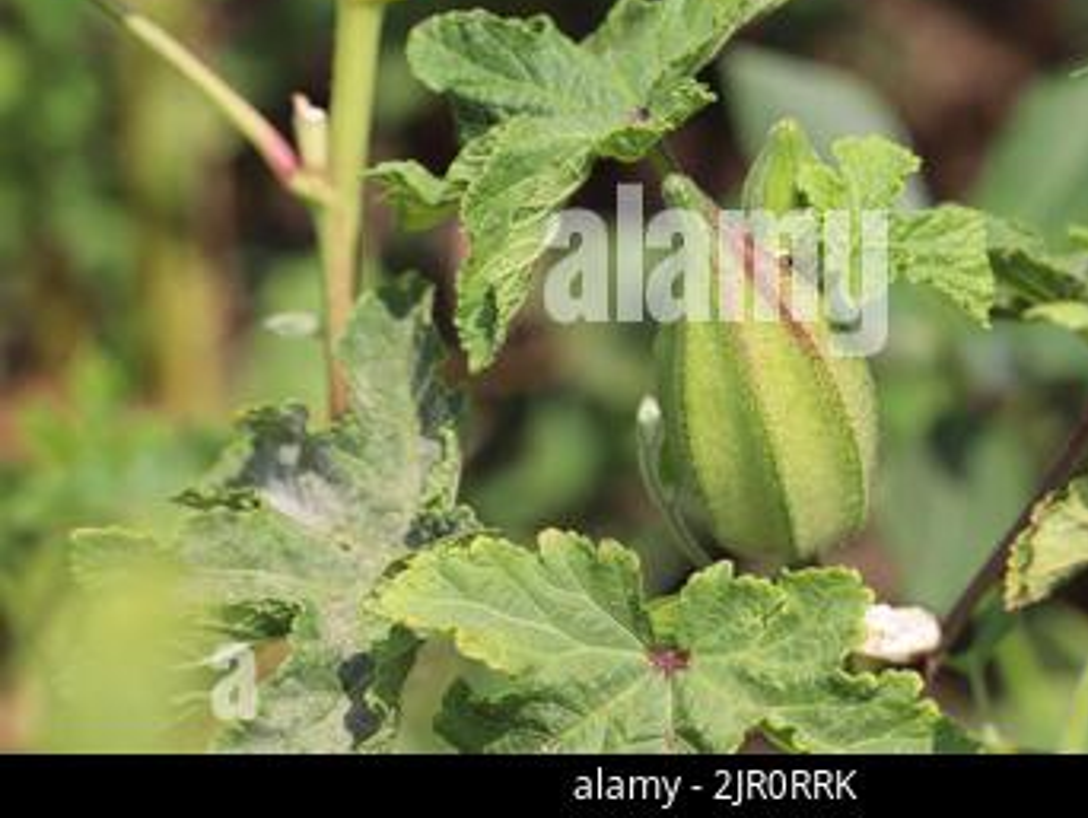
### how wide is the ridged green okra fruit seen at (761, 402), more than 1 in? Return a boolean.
true

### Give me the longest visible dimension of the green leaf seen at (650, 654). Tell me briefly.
4.6 in, roughly.

